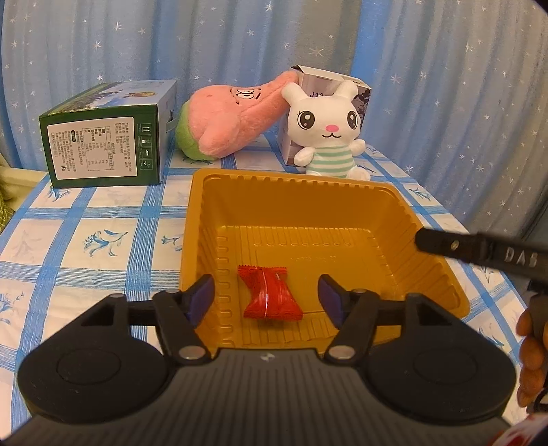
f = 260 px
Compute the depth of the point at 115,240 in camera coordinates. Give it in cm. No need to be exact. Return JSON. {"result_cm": 27}
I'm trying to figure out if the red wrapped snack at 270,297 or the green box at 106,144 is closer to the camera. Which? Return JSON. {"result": "red wrapped snack"}
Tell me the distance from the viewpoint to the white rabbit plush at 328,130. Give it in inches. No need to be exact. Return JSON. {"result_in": 14}
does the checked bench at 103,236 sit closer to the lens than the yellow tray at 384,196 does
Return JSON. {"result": true}
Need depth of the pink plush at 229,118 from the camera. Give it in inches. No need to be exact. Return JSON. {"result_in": 15}
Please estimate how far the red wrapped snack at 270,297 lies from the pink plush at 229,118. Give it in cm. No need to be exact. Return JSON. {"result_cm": 30}
